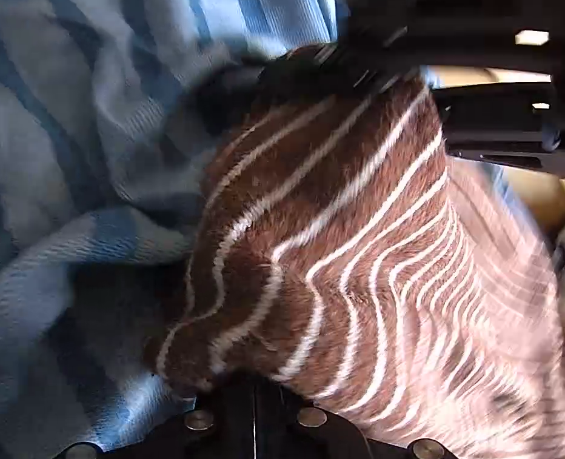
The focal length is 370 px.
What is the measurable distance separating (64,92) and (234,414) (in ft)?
0.431

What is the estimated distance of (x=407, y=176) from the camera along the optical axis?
4.04 inches

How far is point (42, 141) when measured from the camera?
0.432 feet

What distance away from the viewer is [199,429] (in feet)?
0.227

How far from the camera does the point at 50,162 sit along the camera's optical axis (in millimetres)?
133

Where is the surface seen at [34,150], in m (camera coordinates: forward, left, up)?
(0.130, 0.103, 0.035)

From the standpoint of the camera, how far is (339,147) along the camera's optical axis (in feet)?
0.309

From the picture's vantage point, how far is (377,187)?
97 mm

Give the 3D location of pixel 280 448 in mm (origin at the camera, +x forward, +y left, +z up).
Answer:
(68, -1, -46)

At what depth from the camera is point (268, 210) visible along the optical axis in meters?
0.088

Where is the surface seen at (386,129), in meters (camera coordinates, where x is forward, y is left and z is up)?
(0.096, -0.028, 0.027)

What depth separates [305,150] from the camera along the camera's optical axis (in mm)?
95

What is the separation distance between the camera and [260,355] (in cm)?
8.2

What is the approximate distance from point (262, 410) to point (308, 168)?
0.059m
